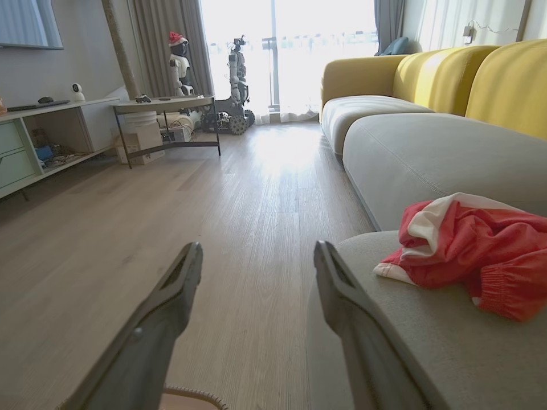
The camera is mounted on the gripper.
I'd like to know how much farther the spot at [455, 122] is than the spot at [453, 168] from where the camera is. Approximately 0.44 meters
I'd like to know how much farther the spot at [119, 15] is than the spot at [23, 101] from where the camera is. Approximately 1.14 meters
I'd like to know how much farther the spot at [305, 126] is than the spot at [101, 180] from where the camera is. Approximately 1.42 meters
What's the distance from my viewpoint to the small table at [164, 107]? Approximately 1.97 meters
